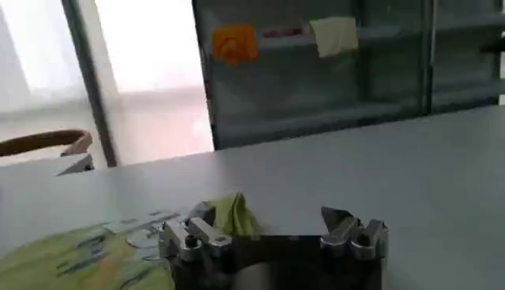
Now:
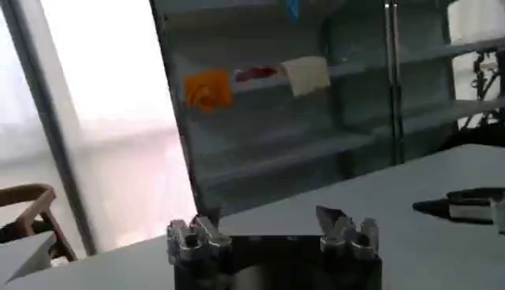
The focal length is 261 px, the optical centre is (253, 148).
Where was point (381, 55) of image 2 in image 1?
[417, 18]
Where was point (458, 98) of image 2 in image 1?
[503, 75]
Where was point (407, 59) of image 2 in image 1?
[447, 25]
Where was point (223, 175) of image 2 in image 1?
[243, 128]
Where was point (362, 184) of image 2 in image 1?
[374, 129]
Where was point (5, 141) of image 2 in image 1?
[51, 88]
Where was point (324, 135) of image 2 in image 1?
[348, 103]
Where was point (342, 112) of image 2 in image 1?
[369, 81]
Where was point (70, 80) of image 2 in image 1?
[108, 34]
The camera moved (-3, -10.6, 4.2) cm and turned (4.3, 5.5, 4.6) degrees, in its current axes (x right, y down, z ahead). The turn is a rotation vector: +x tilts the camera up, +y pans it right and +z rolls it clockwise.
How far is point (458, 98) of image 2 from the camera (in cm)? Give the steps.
In image 1: (503, 75)
Lens distortion: small
Without the rotation = (503, 75) rotated by (-4.3, -5.5, -4.6) degrees = (450, 84)
Shift in y = 84 − 98 = -14 px
Pixels from centre = 84 − 148 = -64 px
Depth = (focal length × move down − pixels from centre × move ahead) ÷ shift = (261 × (-10.6) − (-64) × 4.2) ÷ (-14) = (-2766.6 − (-268.8)) ÷ (-14) = -2497.8 ÷ (-14) = 178.4 cm
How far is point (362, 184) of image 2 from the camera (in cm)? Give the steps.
In image 1: (374, 129)
Lens distortion: small
Without the rotation = (374, 129) rotated by (-4.3, -5.5, -4.6) degrees = (343, 141)
Shift in y = 141 − 184 = -43 px
Pixels from centre = 141 − 148 = -7 px
Depth = (focal length × move down − pixels from centre × move ahead) ÷ shift = (261 × (-10.6) − (-7) × 4.2) ÷ (-43) = (-2766.6 − (-29.4)) ÷ (-43) = -2737.2 ÷ (-43) = 63.7 cm
